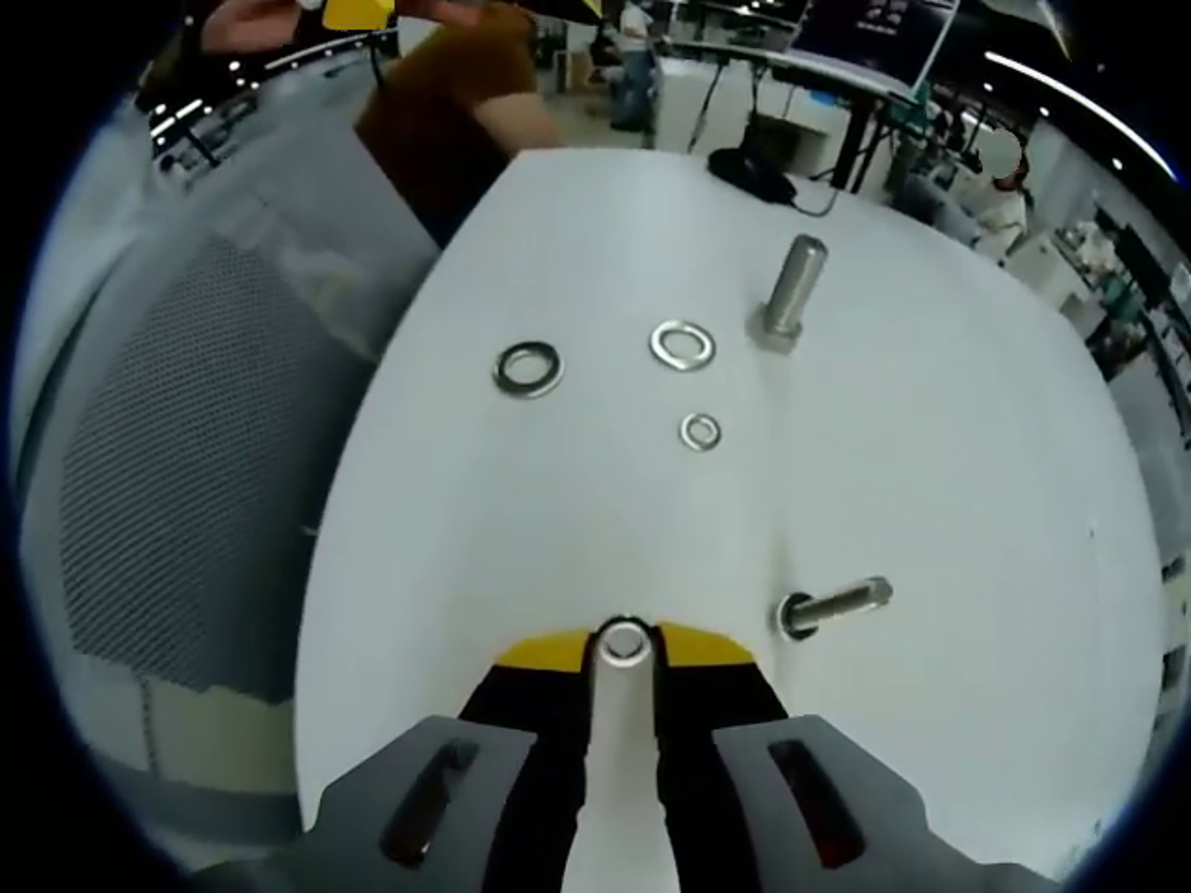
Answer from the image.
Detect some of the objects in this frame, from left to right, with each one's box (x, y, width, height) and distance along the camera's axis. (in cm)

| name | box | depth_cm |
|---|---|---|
| metal washer | [493, 340, 71, 58] | 19.0 |
| metal washer | [597, 620, 54, 48] | 12.1 |
| metal washer | [649, 320, 67, 52] | 20.3 |
| metal washer | [679, 413, 43, 39] | 18.0 |
| silver metal bolt | [748, 234, 80, 119] | 19.9 |
| metal washer | [772, 592, 47, 50] | 13.0 |
| silver metal bolt | [776, 577, 117, 63] | 12.2 |

